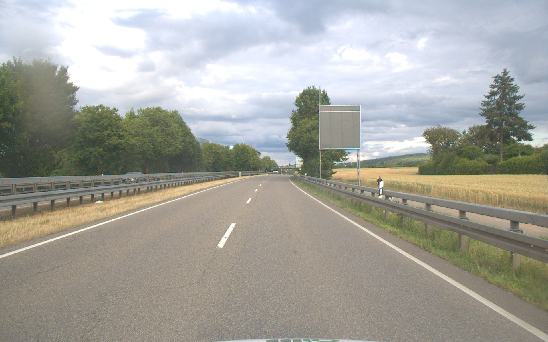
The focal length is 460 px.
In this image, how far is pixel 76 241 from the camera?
953 centimetres

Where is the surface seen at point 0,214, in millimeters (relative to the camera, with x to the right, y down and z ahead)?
(-9290, 1478, 15405)

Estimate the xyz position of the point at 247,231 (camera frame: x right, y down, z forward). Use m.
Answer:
(-0.76, 1.50, 11.37)

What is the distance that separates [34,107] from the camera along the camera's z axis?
35.1m

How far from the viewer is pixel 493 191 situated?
2910 centimetres

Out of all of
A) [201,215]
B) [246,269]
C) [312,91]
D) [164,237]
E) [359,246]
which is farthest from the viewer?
[312,91]

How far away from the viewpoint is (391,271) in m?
7.05

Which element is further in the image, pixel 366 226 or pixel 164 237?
pixel 366 226

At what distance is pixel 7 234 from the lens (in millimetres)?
10121

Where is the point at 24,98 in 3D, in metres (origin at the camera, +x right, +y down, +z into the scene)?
(-20.46, -5.38, 37.10)

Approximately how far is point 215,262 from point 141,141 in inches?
2536

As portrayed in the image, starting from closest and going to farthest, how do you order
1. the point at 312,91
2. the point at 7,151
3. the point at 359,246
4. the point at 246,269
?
the point at 246,269
the point at 359,246
the point at 7,151
the point at 312,91

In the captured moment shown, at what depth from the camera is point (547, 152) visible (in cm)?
5942

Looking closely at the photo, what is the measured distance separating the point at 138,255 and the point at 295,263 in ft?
9.19

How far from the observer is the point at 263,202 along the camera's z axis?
2160 cm

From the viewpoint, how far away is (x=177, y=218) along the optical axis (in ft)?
46.3

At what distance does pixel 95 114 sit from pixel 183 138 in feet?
64.0

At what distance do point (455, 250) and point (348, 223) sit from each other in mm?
4504

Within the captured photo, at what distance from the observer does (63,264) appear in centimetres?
719

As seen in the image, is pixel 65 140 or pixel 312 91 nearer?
pixel 65 140

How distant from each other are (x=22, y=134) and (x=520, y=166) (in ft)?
198

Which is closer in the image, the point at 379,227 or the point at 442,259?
the point at 442,259

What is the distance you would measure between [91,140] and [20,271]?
55.1m
